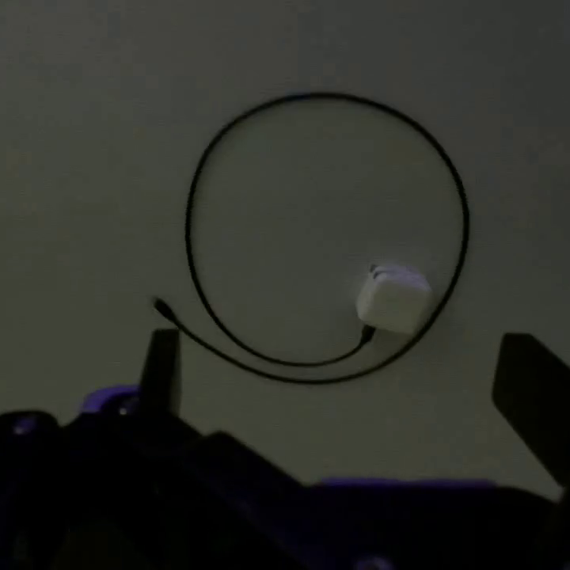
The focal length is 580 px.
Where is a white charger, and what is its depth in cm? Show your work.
Position in the image: (394, 301)
Opposite edges: (359, 290), (431, 306)
Size in the image = √((431 − 359)² + (306 − 290)²) = 74 px
Actual size ≈ 5.5 cm
Distance from the camera = focal length × actual size / size in the image = 580 × 5.5 / 74 = 43.1 cm
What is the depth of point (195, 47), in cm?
39.0
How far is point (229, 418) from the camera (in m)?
0.528
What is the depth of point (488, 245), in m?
0.439
